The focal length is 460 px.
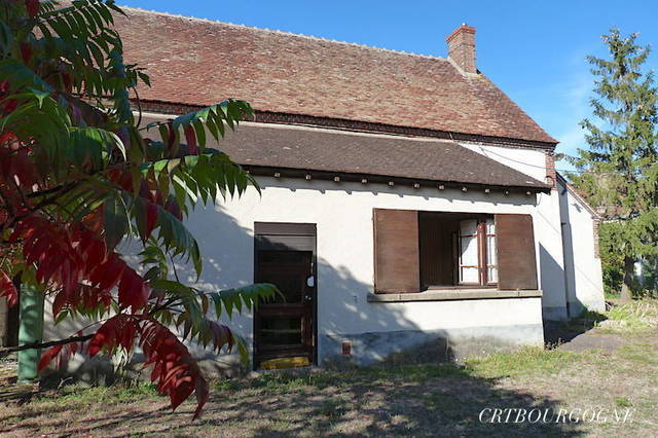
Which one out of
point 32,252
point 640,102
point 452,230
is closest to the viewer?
point 32,252

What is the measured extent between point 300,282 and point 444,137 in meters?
6.15

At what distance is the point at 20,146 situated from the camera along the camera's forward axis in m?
2.02

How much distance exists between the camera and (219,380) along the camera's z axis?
7.20 m

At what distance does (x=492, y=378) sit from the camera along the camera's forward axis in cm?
743

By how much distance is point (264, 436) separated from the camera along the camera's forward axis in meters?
5.00

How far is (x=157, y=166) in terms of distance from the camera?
194 cm

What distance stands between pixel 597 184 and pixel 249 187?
15.4 meters

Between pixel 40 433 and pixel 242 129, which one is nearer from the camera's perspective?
pixel 40 433

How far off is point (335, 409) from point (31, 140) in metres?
4.92

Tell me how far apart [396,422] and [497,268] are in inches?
192

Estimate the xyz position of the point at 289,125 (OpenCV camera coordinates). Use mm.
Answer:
(-930, -2186, 10914)

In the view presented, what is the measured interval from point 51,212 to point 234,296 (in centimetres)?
101

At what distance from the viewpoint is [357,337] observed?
26.8ft

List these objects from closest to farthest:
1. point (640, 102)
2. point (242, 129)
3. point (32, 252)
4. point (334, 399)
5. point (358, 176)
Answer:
point (32, 252) < point (334, 399) < point (358, 176) < point (242, 129) < point (640, 102)

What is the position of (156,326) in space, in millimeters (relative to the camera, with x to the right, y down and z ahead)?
(-727, 454, 1962)

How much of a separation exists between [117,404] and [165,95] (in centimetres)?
669

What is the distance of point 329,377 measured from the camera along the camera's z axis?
24.6 feet

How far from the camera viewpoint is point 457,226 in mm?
12039

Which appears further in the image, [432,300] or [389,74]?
[389,74]

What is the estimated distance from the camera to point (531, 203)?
9.77 metres

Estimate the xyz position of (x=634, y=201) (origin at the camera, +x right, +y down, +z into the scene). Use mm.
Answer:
(11669, -686, 17719)

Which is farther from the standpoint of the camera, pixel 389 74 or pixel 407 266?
pixel 389 74
